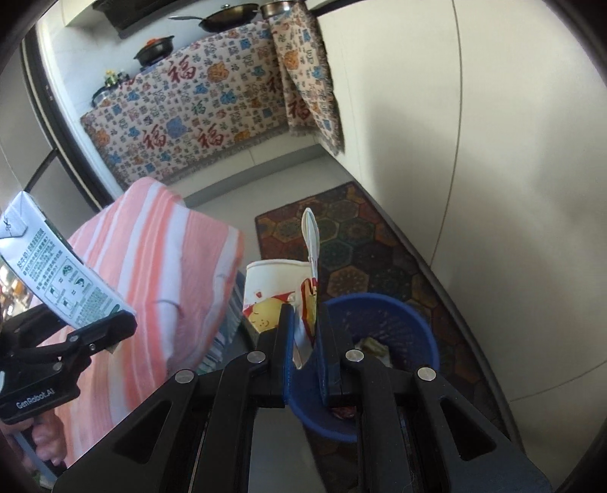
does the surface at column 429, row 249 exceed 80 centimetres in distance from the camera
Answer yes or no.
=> no
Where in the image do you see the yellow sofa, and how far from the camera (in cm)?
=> This image doesn't seem to have a yellow sofa in it.
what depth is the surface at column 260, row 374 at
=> I'd say 7.2 centimetres.
